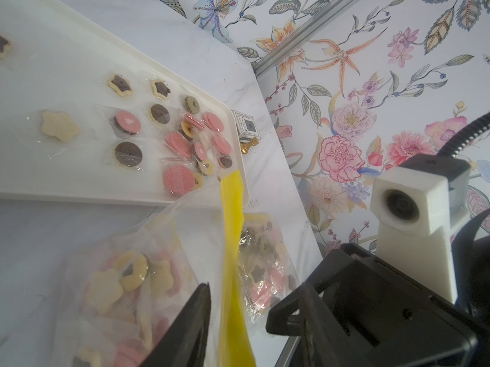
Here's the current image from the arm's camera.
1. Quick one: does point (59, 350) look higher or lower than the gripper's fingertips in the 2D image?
lower
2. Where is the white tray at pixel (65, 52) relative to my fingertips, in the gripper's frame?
8.8 in left, 4.1 in up and 8.6 in forward
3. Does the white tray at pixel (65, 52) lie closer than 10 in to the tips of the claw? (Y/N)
N
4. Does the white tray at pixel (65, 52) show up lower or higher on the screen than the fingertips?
higher
